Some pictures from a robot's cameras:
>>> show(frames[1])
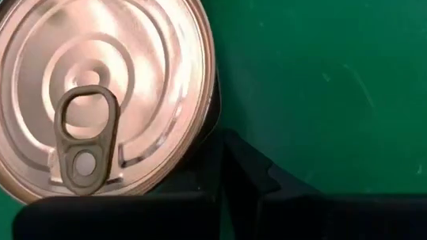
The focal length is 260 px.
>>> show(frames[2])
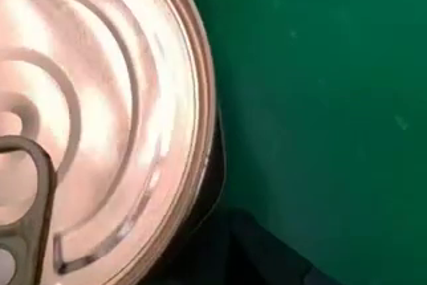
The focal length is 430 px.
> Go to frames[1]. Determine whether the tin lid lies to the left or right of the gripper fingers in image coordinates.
left
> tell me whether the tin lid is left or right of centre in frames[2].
left
